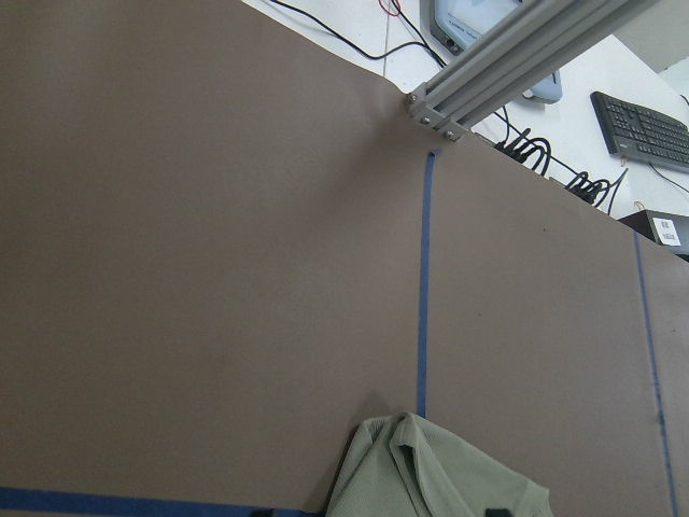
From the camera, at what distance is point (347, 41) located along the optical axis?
0.66 m

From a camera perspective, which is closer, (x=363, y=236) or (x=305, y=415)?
(x=305, y=415)

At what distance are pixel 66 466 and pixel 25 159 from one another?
0.584 feet

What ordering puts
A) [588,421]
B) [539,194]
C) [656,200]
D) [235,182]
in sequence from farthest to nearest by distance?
[656,200] > [539,194] > [588,421] > [235,182]

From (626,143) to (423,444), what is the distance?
2.965 ft

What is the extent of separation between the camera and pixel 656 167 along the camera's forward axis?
44.13 inches

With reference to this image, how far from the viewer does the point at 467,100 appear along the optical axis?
480 mm

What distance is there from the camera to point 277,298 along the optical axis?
36.3 cm

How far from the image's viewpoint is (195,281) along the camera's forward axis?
1.091ft

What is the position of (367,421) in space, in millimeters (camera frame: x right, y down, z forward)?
(17, 120, 374)

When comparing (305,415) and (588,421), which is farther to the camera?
(588,421)

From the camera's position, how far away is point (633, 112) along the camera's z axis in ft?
3.64

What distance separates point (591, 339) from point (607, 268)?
123 millimetres

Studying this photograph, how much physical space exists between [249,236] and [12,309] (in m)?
0.15

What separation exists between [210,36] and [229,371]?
0.874ft

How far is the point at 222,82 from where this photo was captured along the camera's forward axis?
1.297 feet

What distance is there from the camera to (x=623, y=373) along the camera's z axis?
1.974ft

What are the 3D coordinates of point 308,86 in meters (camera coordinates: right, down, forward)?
(-0.033, -0.156, 0.447)

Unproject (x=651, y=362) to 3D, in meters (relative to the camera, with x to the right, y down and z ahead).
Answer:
(0.398, 0.131, 0.647)

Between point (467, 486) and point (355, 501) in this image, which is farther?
point (467, 486)

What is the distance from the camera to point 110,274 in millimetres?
304

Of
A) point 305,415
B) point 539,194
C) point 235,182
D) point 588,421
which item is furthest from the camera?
point 539,194

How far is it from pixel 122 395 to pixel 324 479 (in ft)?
0.47
